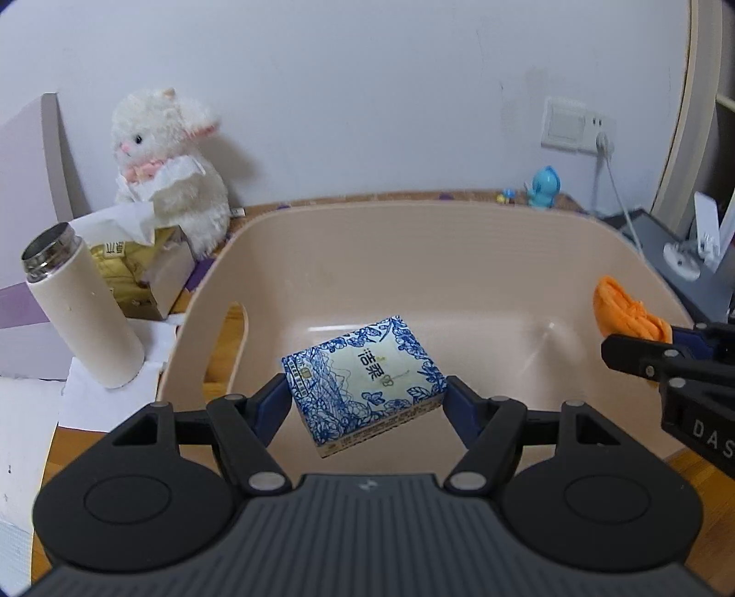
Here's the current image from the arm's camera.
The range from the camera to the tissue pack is 0.145 m.
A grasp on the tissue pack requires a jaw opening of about 0.062 m.
